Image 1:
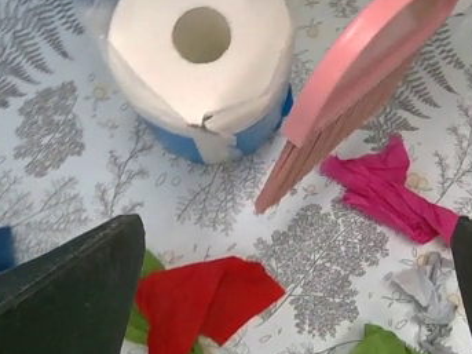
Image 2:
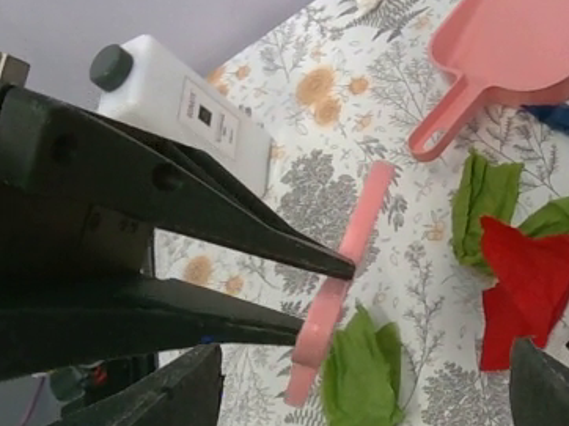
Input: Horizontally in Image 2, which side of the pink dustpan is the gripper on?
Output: Left.
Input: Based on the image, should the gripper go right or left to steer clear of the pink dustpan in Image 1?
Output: Left.
